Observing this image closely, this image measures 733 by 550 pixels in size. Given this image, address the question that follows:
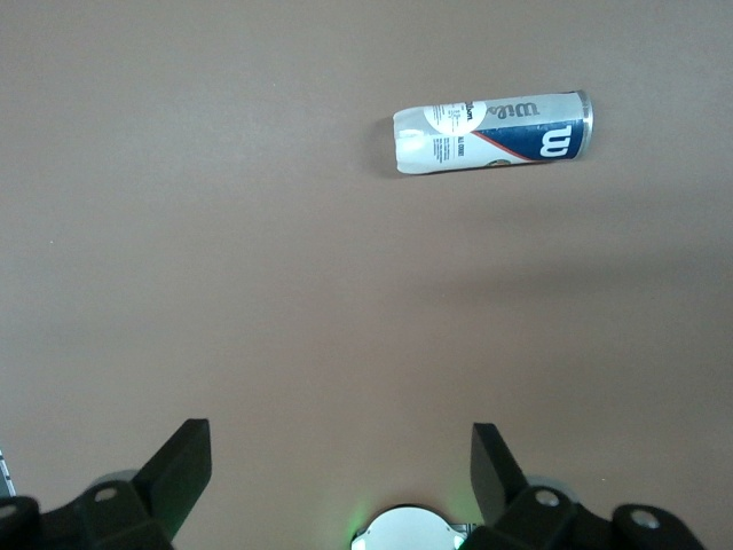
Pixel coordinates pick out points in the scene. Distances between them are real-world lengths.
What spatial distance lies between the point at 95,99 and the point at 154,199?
0.143 metres

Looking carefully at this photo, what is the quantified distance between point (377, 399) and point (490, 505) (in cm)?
54.2

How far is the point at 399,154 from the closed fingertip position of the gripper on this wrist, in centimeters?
40.0

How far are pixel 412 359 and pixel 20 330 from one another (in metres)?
0.586

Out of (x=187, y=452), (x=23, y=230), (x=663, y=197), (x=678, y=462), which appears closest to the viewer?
(x=187, y=452)

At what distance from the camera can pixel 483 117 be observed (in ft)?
1.596

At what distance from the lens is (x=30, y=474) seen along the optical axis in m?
0.724

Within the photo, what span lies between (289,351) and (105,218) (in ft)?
1.025

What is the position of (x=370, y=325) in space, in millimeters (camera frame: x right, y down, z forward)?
(1, 65, 627)

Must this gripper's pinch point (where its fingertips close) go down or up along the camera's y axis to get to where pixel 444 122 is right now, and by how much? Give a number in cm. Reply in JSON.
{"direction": "up", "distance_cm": 23.7}

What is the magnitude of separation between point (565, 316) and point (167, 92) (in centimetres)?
60.3

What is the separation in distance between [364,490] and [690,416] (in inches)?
19.50

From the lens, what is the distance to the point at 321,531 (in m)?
0.723

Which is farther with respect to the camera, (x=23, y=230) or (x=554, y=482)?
(x=554, y=482)

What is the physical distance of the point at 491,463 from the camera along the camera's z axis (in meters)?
0.125

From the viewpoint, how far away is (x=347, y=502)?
2.315ft

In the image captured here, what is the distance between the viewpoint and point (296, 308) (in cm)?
62.6

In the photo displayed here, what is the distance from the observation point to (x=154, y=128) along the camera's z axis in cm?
57.3

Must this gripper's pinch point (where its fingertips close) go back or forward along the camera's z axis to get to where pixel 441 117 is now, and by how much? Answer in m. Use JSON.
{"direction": "forward", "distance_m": 0.327}

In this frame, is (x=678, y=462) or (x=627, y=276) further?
(x=678, y=462)

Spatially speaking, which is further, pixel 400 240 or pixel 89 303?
pixel 89 303

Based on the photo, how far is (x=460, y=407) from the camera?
65.2 cm

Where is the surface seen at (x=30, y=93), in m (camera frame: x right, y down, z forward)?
(-0.439, -0.241, 0.570)

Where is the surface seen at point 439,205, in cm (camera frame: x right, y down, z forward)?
(9.0, -9.7, 58.0)

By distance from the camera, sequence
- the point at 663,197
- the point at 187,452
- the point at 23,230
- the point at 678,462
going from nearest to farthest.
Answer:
the point at 187,452
the point at 663,197
the point at 23,230
the point at 678,462

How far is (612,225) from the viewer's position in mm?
575

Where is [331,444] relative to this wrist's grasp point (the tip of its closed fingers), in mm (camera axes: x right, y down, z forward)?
(-49, 189, 516)
